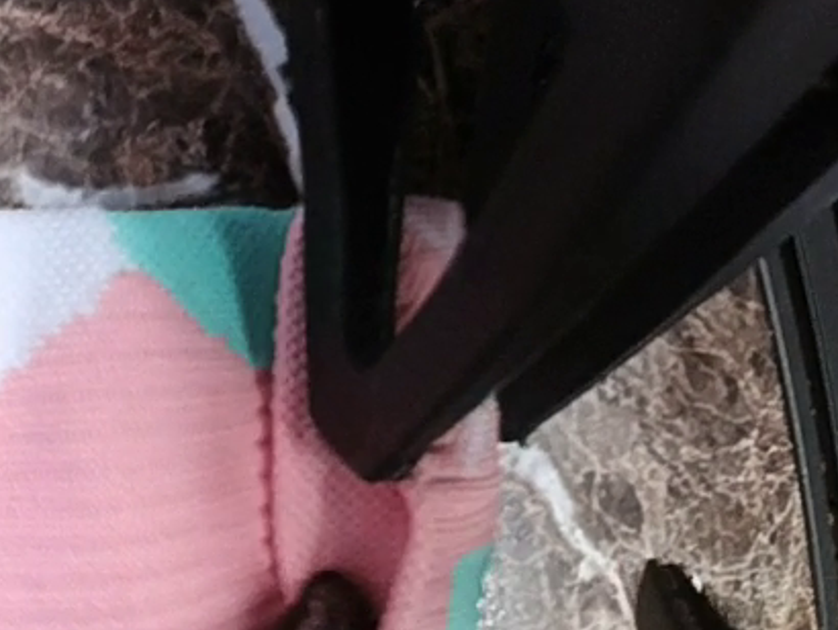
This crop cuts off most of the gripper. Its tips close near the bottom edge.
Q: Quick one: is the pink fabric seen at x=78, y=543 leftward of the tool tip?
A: yes
